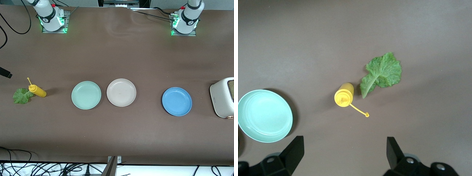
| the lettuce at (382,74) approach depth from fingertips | 0.316 m |
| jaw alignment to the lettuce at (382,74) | right: 0.101 m, up: 0.072 m |
